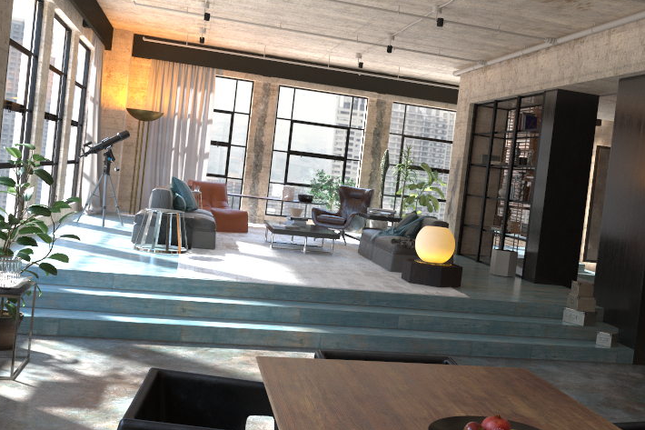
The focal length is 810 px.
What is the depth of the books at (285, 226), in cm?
1109.9
